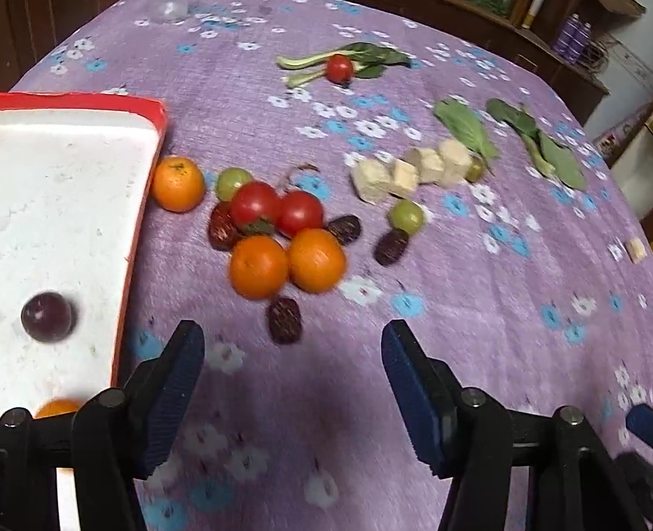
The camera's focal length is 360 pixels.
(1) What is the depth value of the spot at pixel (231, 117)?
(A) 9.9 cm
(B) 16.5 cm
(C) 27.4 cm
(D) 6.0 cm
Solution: (C)
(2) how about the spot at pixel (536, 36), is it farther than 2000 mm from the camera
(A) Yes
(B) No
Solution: (B)
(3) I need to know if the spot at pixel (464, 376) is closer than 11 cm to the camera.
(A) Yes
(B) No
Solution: (B)
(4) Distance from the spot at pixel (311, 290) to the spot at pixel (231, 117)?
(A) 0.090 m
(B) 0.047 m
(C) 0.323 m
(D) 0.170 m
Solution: (D)
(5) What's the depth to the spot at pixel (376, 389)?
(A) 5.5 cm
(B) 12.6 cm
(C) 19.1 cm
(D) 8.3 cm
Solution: (C)
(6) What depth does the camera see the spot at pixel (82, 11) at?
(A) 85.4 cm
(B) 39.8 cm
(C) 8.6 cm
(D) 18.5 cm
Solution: (A)
